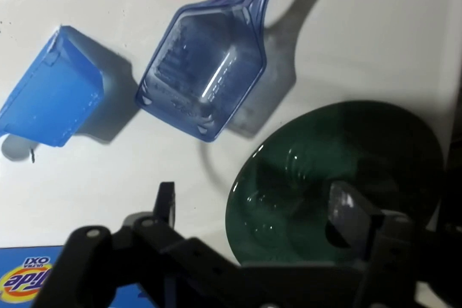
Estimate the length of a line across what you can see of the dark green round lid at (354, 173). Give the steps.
Physical span: about 23.2 cm
Opposite edges: (226, 234), (435, 136)
Span in pixels = sqrt((435 - 226)^2 + (234 - 136)^2) = 231 px
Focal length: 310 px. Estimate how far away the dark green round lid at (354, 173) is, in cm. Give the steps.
Distance from the camera = focal length * physical span / span in pixels = 310 * 23.2 / 231 = 31.1 cm
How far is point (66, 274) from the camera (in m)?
0.089
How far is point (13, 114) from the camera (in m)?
0.204
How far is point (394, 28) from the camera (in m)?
0.271
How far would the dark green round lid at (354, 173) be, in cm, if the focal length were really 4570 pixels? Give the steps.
Distance from the camera = focal length * physical span / span in pixels = 4570 * 23.2 / 231 = 459.0 cm
